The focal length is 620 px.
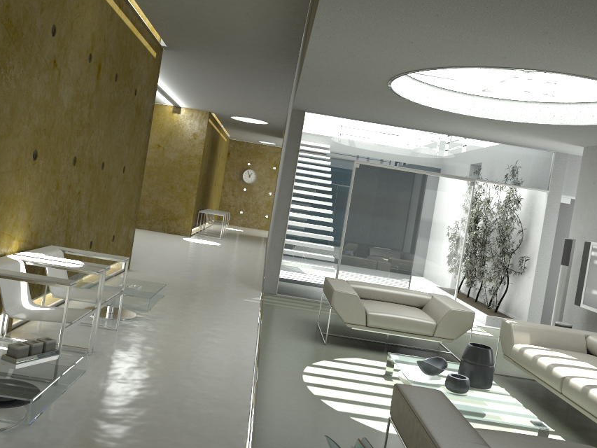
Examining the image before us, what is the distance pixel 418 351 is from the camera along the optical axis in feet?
22.3

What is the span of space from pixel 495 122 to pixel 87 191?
4.78 meters

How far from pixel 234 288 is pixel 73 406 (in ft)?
17.6

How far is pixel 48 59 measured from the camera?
4851 mm

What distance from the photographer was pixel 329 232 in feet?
29.8

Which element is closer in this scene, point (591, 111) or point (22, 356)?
point (22, 356)

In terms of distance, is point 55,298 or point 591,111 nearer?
point 55,298

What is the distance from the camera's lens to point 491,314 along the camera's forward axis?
9804 mm

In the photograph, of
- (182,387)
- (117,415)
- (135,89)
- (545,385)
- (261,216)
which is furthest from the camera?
(261,216)

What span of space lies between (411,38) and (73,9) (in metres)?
2.88

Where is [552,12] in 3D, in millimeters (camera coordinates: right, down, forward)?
(1440, -1201, 3533)

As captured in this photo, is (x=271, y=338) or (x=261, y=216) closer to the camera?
(x=271, y=338)

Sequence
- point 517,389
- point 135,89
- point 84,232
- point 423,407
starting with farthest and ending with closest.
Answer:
point 135,89
point 84,232
point 517,389
point 423,407

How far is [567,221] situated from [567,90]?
3464 mm

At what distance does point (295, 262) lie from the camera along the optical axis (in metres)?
9.08

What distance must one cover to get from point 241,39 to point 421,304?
12.8 feet

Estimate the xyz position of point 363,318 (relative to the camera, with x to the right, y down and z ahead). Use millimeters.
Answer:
(661, 964, 6367)

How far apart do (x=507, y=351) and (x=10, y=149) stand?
4.72 metres

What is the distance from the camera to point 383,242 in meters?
9.08

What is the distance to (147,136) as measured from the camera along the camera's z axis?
8.96m

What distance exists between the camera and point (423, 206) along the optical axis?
9.08 m

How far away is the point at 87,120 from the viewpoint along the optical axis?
239 inches

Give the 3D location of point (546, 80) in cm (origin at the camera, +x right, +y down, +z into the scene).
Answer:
(246, -142, 618)
